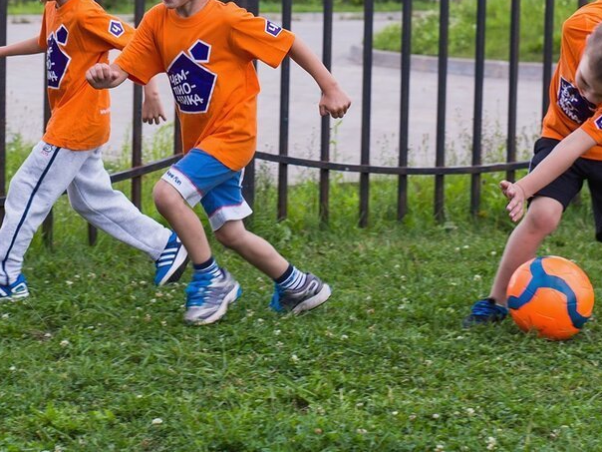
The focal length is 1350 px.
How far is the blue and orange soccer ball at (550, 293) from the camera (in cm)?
445.3
